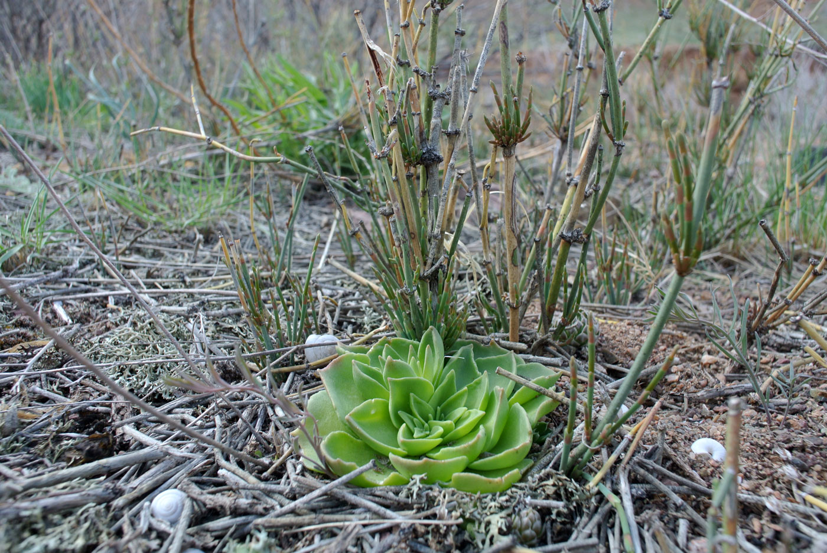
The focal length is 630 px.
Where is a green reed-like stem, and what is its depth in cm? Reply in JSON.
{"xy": [570, 415], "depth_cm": 15.8}
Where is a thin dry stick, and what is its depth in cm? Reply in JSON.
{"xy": [322, 490], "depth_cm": 16.2}
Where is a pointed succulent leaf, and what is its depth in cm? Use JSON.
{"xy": [355, 458], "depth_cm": 17.7}
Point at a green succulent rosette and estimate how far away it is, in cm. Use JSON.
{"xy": [427, 414], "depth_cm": 18.9}
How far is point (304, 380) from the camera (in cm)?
22.4
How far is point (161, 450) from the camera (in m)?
0.180
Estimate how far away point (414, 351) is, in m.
0.205
